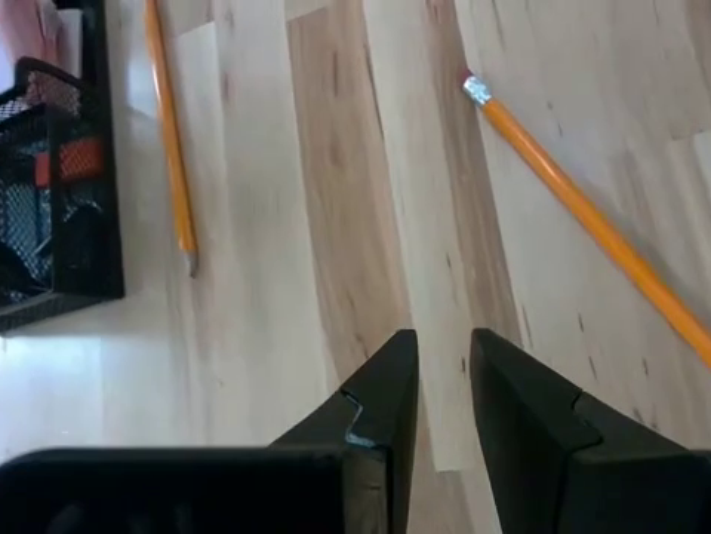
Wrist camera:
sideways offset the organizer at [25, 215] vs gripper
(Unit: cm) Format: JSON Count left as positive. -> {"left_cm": 24}
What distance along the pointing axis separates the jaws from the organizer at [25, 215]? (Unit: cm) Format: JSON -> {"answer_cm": 18}
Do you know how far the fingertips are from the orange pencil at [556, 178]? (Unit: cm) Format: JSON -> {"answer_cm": 11}
